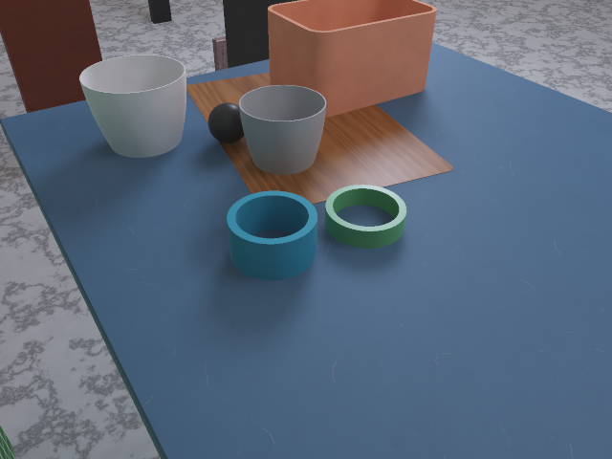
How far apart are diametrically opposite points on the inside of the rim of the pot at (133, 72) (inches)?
~5.3 inches

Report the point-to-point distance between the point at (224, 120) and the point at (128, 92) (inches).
~6.7 inches

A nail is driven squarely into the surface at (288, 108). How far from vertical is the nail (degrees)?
~82°

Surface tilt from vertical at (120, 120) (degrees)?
~9°

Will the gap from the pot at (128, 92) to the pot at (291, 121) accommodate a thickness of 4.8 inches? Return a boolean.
false

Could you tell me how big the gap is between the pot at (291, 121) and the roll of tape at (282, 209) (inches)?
~3.9 inches

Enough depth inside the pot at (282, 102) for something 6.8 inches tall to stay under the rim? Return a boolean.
false

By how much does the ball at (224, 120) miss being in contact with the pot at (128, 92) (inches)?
~1.3 inches

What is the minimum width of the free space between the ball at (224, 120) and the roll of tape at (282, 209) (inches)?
~7.3 inches

